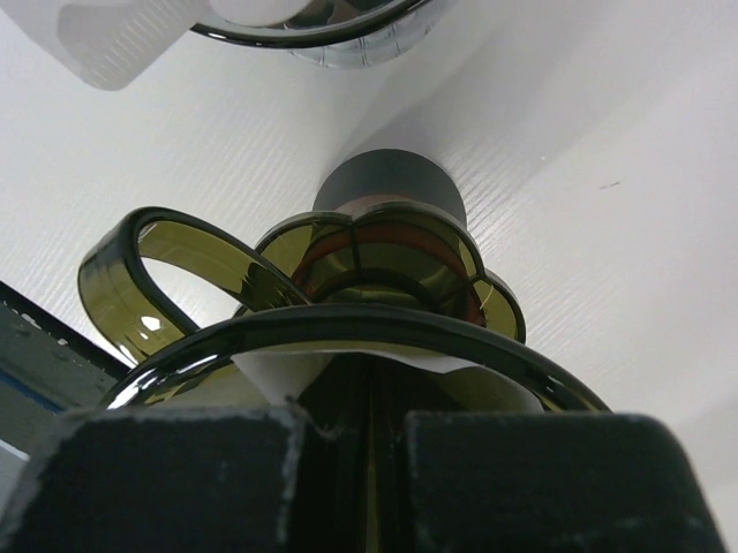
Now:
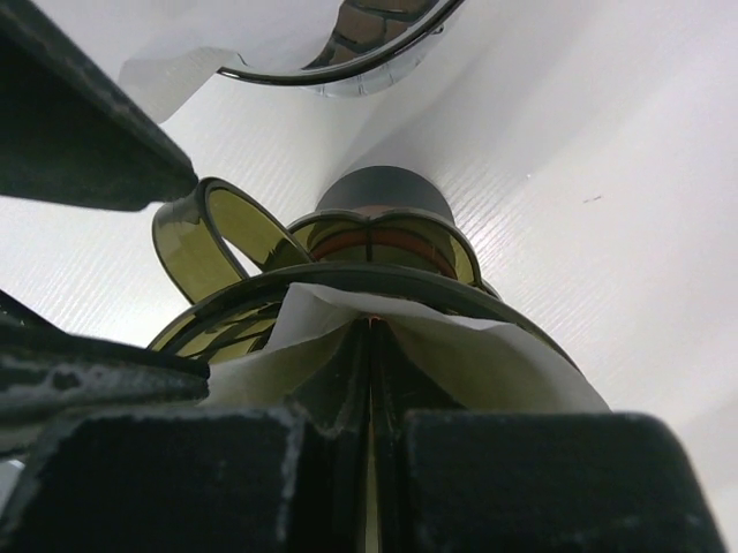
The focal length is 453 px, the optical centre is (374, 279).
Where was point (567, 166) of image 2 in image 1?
[585, 149]
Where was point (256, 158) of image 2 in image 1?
[251, 133]
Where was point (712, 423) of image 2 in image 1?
[721, 421]
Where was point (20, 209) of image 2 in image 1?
out of view
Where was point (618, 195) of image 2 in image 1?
[638, 181]
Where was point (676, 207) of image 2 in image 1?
[699, 196]
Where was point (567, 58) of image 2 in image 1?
[592, 29]
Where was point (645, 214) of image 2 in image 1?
[665, 203]
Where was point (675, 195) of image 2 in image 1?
[699, 183]
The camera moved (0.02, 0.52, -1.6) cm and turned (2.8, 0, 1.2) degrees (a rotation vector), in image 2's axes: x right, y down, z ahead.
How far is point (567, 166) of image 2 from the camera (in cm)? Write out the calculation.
Same point in image 1: (585, 149)
Lens distortion: small
Without the rotation = (585, 149) rotated by (-2.8, 0, -1.2) degrees = (580, 168)
Disparity in x = 580 - 567 = 13 px
Pixels from centre = 580 - 374 = 206 px
Depth = (focal length × move right - pixels from centre × move ahead) / disparity = (453 × 0.02 - 206 × (-1.6)) / 13 = (9.06 - (-329.6)) / 13 = 338.66 / 13 = 26.1 cm
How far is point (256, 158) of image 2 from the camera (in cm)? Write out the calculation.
Same point in image 1: (251, 133)
Lens distortion: small
Without the rotation = (251, 133) rotated by (-2.8, 0, -1.2) degrees = (250, 160)
Disparity in x = 250 - 256 = -6 px, too small to triangulate
Depth by eye ≈ 27.4 cm
